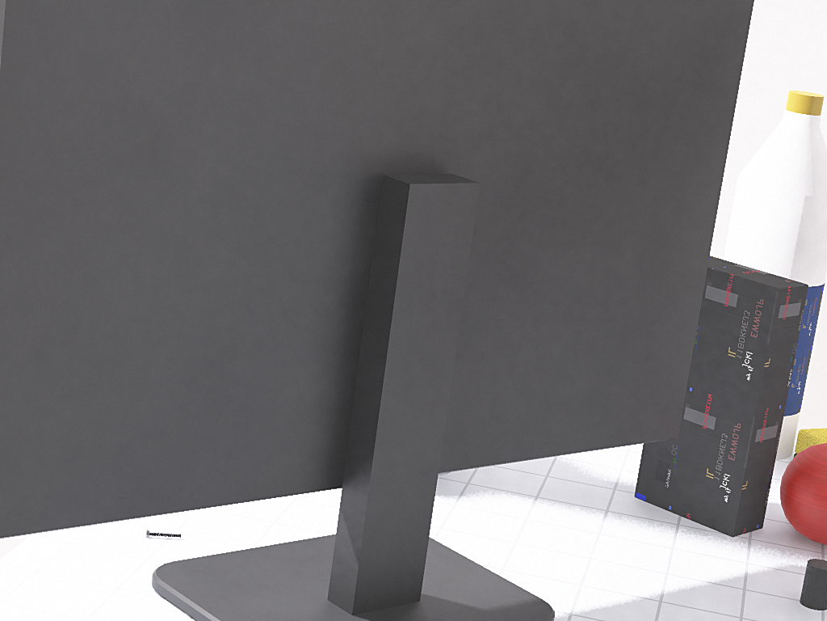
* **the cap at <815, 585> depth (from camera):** 1.30 m.
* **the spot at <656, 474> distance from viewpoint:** 1.46 m.
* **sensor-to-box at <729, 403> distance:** 1.41 m.
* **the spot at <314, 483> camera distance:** 1.15 m.
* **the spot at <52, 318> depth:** 0.99 m.
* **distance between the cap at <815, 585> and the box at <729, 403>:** 0.17 m.
